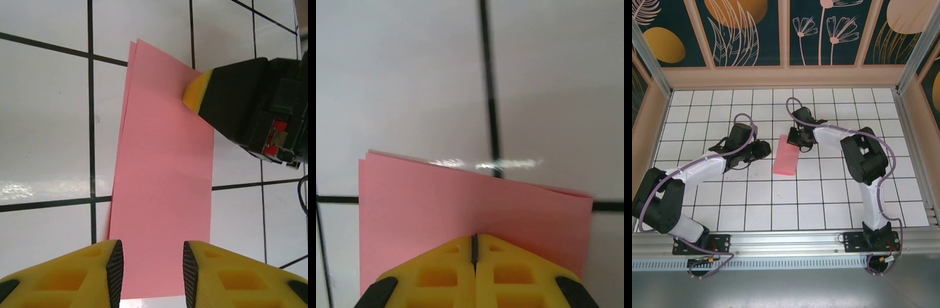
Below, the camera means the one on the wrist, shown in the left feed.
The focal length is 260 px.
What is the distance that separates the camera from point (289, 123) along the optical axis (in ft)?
0.469

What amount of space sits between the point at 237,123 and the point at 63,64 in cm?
12.0

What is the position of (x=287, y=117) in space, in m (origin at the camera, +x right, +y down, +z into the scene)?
(0.073, -0.020, 0.143)

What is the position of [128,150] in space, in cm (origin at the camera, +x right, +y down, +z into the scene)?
(-1.9, -0.2, 19.5)

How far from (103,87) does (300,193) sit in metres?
0.291

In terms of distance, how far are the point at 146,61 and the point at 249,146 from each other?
0.109m

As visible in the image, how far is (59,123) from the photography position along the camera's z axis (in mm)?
166

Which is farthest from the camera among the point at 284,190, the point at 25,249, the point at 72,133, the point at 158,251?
the point at 284,190

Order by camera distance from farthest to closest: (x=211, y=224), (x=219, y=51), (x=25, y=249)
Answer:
(x=219, y=51), (x=211, y=224), (x=25, y=249)

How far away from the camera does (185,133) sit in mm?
229

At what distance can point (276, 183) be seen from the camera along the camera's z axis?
309 millimetres

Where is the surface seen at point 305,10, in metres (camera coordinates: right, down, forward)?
(0.100, -0.095, 0.173)

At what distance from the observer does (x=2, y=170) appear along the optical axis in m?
0.146

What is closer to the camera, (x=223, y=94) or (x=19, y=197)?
(x=19, y=197)

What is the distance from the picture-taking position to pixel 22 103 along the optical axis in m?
0.154

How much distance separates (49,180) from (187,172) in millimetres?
117

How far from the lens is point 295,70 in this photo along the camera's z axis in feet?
0.508

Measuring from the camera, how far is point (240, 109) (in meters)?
0.171

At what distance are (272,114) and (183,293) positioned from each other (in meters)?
0.160

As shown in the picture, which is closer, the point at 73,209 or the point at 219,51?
the point at 73,209

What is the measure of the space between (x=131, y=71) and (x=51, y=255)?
14.0 centimetres

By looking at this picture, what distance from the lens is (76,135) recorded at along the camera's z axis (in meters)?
0.172
